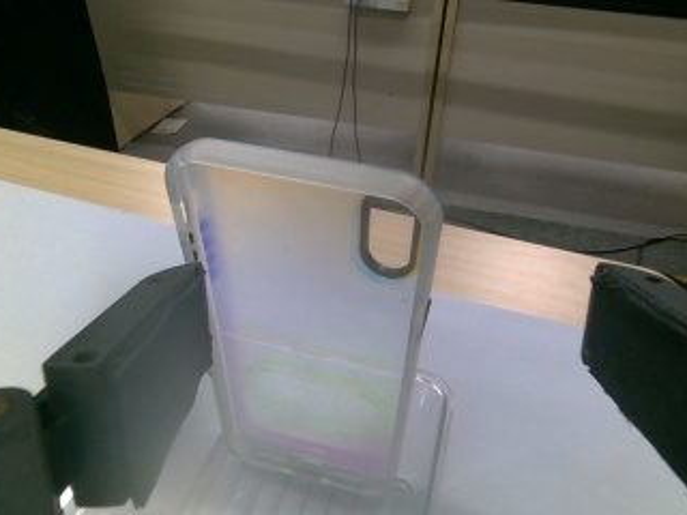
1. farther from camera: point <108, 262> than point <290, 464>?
Yes.
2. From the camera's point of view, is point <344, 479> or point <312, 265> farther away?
Point <344, 479>, it's more distant.
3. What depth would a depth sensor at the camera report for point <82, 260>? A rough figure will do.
Around 0.31m.
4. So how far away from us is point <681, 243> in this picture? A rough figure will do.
It's 1.46m away.
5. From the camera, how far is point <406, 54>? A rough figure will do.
Somewhere near 1.28m.
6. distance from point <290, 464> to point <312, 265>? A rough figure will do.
Straight line: 0.11m.
